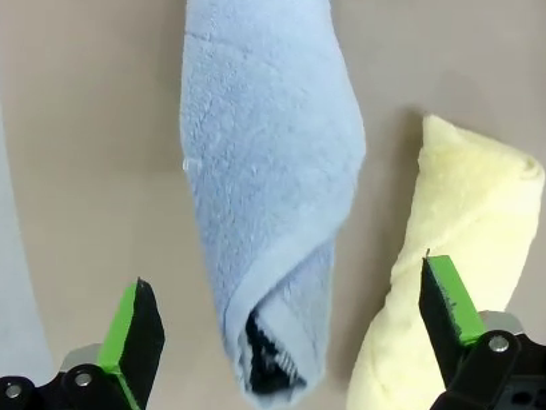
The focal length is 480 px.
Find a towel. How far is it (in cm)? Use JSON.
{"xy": [271, 120], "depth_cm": 15.1}
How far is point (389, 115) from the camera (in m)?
0.296
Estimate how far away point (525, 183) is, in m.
0.235
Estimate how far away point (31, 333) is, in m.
1.354
